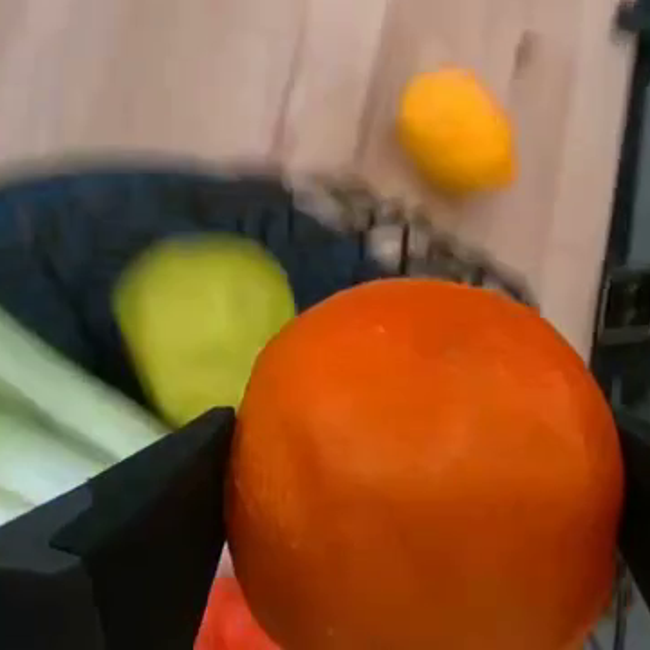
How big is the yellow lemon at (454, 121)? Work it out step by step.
True span: about 6.7 cm
Edges: (448, 68), (462, 192)
Apparent span = sqrt((462 - 448)^2 + (192 - 68)^2) = 125 px
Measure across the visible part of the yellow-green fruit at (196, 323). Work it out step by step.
True span: about 6.3 cm
Edges: (131, 350), (289, 287)
Apparent span = sqrt((289 - 131)^2 + (350 - 287)^2) = 170 px
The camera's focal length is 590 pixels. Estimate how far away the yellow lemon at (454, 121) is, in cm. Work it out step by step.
Distance from the camera = focal length * true span / apparent span = 590 * 6.7 / 125 = 31.6 cm
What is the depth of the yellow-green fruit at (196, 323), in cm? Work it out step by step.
Distance from the camera = focal length * true span / apparent span = 590 * 6.3 / 170 = 21.9 cm
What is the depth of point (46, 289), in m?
0.23
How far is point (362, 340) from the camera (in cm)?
8.8
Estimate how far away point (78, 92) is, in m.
0.30
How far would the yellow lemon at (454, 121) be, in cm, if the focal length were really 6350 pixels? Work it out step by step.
Distance from the camera = focal length * true span / apparent span = 6350 * 6.7 / 125 = 340.4 cm
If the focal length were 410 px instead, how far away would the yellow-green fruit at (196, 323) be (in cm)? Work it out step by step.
Distance from the camera = focal length * true span / apparent span = 410 * 6.3 / 170 = 15.2 cm
